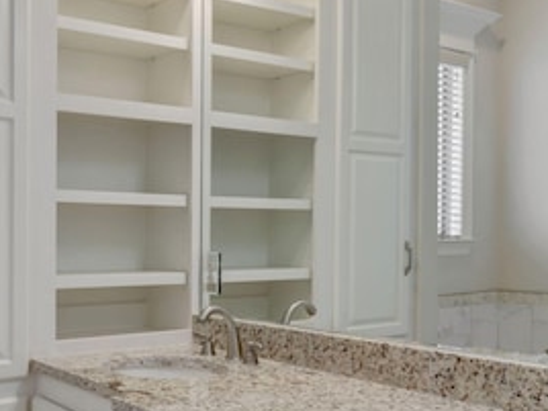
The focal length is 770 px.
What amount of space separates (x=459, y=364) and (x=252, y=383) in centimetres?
50

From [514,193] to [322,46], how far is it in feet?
2.41

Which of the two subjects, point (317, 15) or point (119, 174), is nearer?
point (317, 15)

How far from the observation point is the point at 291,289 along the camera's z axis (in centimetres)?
221

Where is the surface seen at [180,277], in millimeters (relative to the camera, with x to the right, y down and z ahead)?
(-291, 225, 2409)

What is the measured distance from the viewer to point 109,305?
2.55m

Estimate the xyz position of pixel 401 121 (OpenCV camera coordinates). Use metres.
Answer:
(0.31, -0.20, 1.90)

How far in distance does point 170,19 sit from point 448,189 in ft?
4.01

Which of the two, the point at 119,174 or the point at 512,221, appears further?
the point at 119,174

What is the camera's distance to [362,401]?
163 cm

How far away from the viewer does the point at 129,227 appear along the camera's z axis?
2601mm

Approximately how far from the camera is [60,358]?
214cm

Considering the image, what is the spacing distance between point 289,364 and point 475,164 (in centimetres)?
77

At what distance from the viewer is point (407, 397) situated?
1.68m

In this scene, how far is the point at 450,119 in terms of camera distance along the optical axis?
1.78m

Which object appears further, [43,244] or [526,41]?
[43,244]

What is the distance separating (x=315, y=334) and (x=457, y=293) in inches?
18.6

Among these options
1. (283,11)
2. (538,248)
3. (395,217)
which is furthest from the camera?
(283,11)

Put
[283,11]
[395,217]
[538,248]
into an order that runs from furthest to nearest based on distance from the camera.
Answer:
[283,11]
[395,217]
[538,248]

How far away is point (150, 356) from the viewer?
2.19 m

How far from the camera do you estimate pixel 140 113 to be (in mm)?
2330

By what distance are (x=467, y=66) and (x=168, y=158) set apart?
1.12 meters

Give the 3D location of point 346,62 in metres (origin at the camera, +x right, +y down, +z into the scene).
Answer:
(0.19, -0.37, 2.04)
